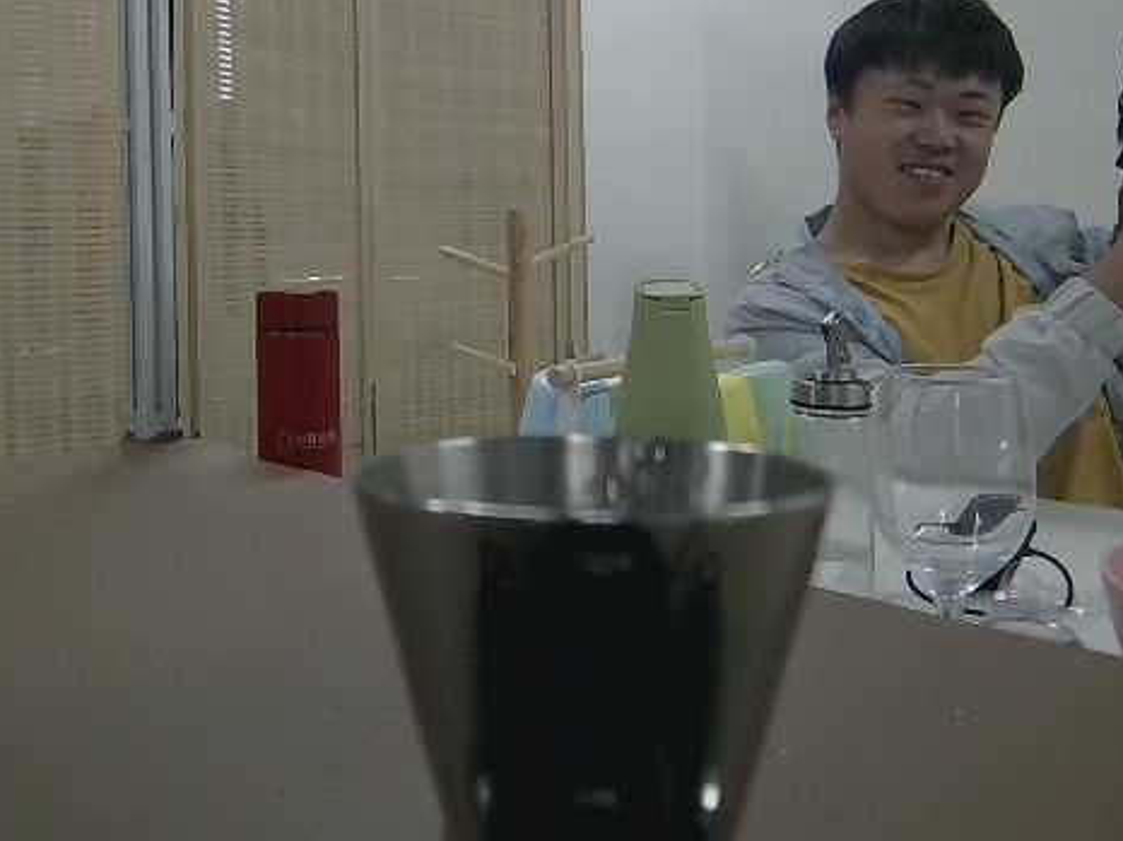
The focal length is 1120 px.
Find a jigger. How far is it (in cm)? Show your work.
Location: (591, 594)
Opposite edges: (396, 638), (789, 638)
Size in the image = 789 - 396 = 393 px
Real size ≈ 8.2 cm
Depth = focal length × real size / size in the image = 1120 × 8.2 / 393 = 23.4 cm
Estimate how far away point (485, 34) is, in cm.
190.4
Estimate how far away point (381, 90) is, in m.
1.78
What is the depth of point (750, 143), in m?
2.61
